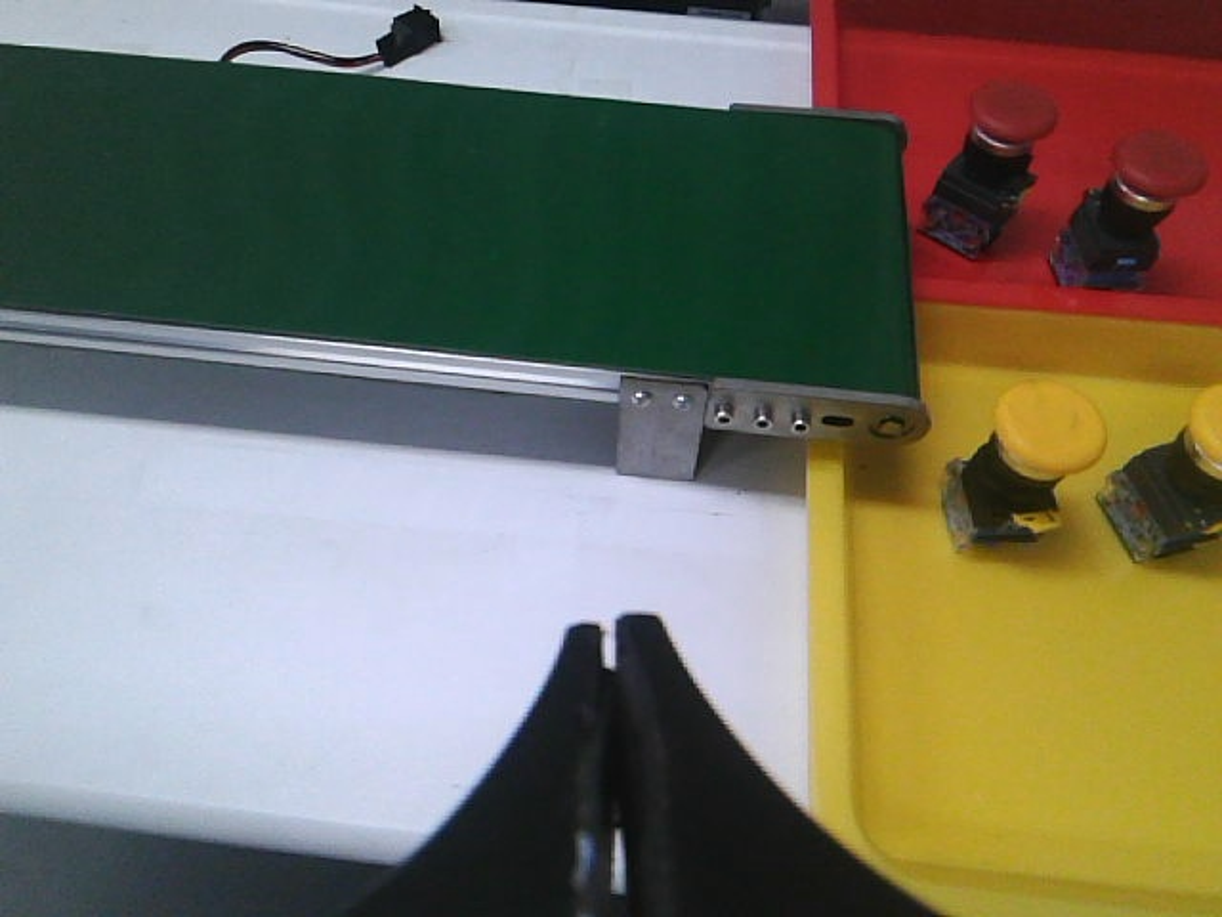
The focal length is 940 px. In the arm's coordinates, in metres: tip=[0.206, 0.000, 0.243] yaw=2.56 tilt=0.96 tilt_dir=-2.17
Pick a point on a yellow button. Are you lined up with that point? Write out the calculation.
Yellow button: at (1051, 428)
Spot straight below the gripper: below the image
Offset right in the image ≈ 0.151 m
Offset up in the image ≈ 0.144 m
Image right, in the arm's axes = (cos(yaw), sin(yaw)) = (cos(2.56), sin(2.56)) = (-0.836, 0.549)
Image up, in the arm's axes = (-sin(yaw), cos(yaw)) = (-0.549, -0.836)
Move = offset right × image right + offset up × image up = 0.151 × (-0.836, 0.549) + 0.144 × (-0.549, -0.836) = (-0.205, -0.037) m
Goal = tip + move = (0.206, 0.000) + (-0.205, -0.037) = (0.001, -0.037) m
Distance to move = √((-0.205)² + (-0.037)²) = 0.208 m
Lined up (within 0.02 m)? 0.208 ≥ 0.02, so no
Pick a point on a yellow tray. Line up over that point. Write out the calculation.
Yellow tray: at (1016, 698)
Spot straight below the gripper: below the image
Offset right in the image ≈ 0.150 m
Offset up in the image ≈ 0.077 m
Image right, in the arm's axes = (cos(yaw), sin(yaw)) = (cos(2.56), sin(2.56)) = (-0.836, 0.549)
Image up, in the arm's axes = (-sin(yaw), cos(yaw)) = (-0.549, -0.836)
Move = offset right × image right + offset up × image up = 0.150 × (-0.836, 0.549) + 0.077 × (-0.549, -0.836) = (-0.168, 0.018) m
Goal = tip + move = (0.206, 0.000) + (-0.168, 0.018) = (0.038, 0.018) m
Distance to move = √((-0.168)² + 0.018²) = 0.169 m
Already lined up (within 0.02 m)? 0.169 ≥ 0.02, so no
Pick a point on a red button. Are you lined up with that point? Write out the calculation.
Red button: at (1159, 163)
Spot straight below the gripper: below the image
Offset right in the image ≈ 0.230 m
Offset up in the image ≈ 0.273 m
Image right, in the arm's axes = (cos(yaw), sin(yaw)) = (cos(2.56), sin(2.56)) = (-0.836, 0.549)
Image up, in the arm's axes = (-sin(yaw), cos(yaw)) = (-0.549, -0.836)
Move = offset right × image right + offset up × image up = 0.230 × (-0.836, 0.549) + 0.273 × (-0.549, -0.836) = (-0.342, -0.102) m
Goal = tip + move = (0.206, 0.000) + (-0.342, -0.102) = (-0.136, -0.102) m
Distance to move = √((-0.342)² + (-0.102)²) = 0.357 m
Lined up (within 0.02 m)? 0.357 ≥ 0.02, so no
